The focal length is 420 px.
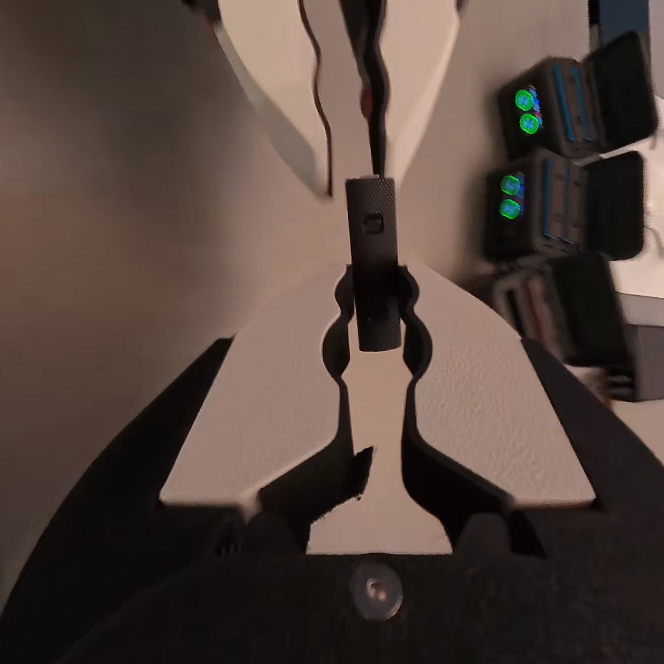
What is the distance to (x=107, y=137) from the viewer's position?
209 mm

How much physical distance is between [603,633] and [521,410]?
3.5 centimetres

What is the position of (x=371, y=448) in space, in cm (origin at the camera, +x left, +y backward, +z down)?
(-2.7, -26.8, 7.1)

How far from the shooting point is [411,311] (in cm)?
10.3

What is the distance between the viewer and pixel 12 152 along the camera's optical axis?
0.639 feet

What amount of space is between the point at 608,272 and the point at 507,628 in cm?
24.7

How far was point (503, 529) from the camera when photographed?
0.059m

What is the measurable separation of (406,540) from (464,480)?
0.242 meters

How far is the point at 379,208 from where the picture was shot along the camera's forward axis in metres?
0.121

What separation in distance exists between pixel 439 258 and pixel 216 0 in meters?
0.218

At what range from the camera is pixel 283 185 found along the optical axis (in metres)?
0.244

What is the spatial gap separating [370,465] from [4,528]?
173 millimetres

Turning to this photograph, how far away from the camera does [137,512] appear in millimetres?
68

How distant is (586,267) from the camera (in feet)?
0.803

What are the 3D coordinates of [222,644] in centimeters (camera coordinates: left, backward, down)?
(1.1, -5.0, 3.3)

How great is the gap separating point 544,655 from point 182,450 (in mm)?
58

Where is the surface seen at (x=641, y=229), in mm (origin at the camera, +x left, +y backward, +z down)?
(-204, -250, -68)

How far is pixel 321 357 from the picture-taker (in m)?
0.091
